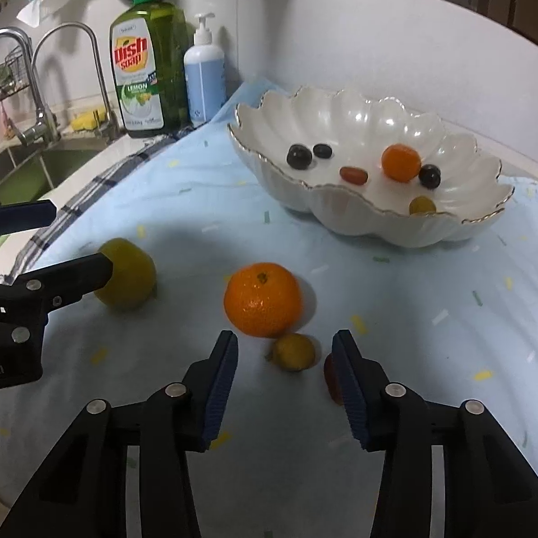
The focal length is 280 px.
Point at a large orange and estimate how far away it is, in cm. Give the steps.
Pixel: (262, 301)
Edges: (223, 299), (301, 299)
Size in the image = 301 − 223 = 78 px
Actual size ≈ 4.5 cm
Distance = focal length × actual size / size in the image = 280 × 4.5 / 78 = 16.2 cm
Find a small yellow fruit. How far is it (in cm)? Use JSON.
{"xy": [131, 284], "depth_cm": 15.3}
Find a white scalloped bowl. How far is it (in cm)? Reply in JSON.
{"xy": [360, 127], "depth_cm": 33.5}
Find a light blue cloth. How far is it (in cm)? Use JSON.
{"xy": [482, 317], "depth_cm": 17.5}
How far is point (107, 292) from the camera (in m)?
0.148
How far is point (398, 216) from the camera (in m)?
0.156
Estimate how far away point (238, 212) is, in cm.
24.0
